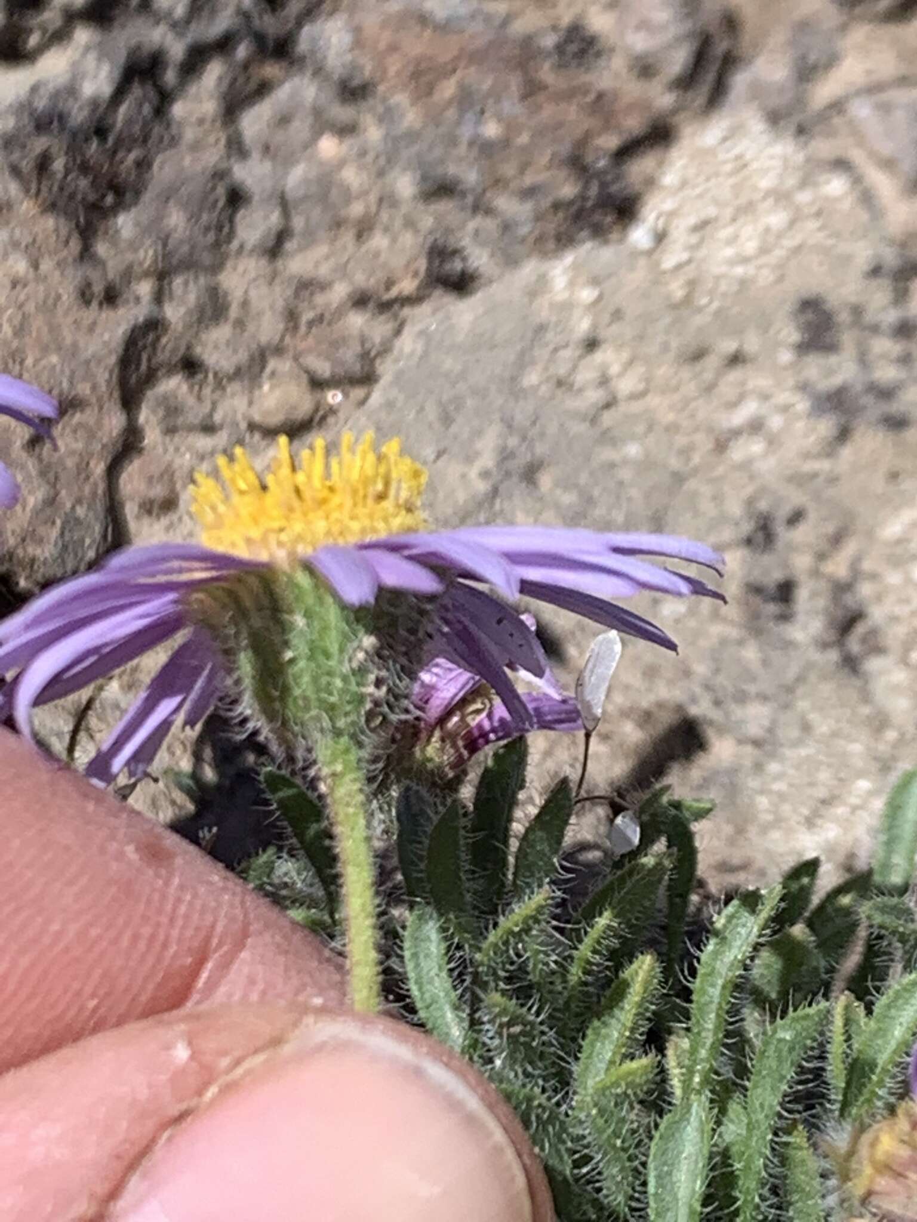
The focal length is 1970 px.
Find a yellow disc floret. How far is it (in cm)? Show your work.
Pixel: (308, 499)
Edge pixels: (196, 516), (425, 481)
Size in pixels = sqrt((425 - 196)**2 + (516 - 481)**2) = 232 px
Physical size ~ 1.1 cm
Distance from the camera = focal length * physical size / size in pixels = 1970 * 1.1 / 232 = 9.3 cm
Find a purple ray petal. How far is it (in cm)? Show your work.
Pixel: (593, 543)
Edge pixels: (456, 530), (720, 552)
Size in pixels = sqrt((720 - 456)**2 + (552 - 530)**2) = 265 px
Physical size ~ 1.2 cm
Distance from the camera = focal length * physical size / size in pixels = 1970 * 1.2 / 265 = 8.9 cm
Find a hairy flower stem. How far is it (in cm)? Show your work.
Pixel: (352, 866)
Edge pixels: (338, 738), (369, 1012)
Size in pixels = sqrt((369 - 338)**2 + (1012 - 738)**2) = 276 px
Physical size ~ 1.2 cm
Distance from the camera = focal length * physical size / size in pixels = 1970 * 1.2 / 276 = 8.6 cm
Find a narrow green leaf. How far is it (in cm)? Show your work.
Pixel: (722, 980)
Edge pixels: (688, 1098), (751, 892)
Size in pixels = sqrt((751 - 688)**2 + (1098 - 892)**2) = 215 px
Physical size ~ 1.0 cm
Distance from the camera = focal length * physical size / size in pixels = 1970 * 1.0 / 215 = 9.2 cm
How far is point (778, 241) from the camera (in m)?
0.123
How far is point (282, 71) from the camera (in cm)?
12.4
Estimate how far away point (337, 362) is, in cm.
12.7
